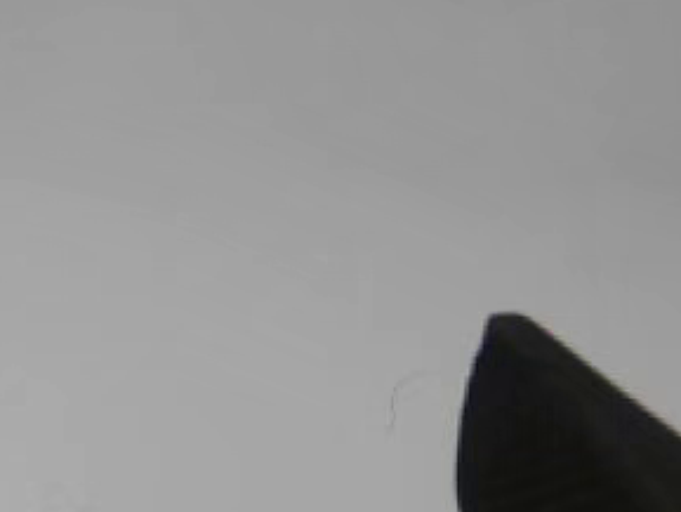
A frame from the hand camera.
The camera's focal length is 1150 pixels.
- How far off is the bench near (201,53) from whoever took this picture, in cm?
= 42.4
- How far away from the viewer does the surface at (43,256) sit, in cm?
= 36.7
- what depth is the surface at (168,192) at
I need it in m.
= 0.388
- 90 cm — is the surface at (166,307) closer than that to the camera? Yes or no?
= Yes
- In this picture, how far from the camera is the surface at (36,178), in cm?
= 38.3
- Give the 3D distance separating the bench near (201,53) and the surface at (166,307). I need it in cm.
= 11.0
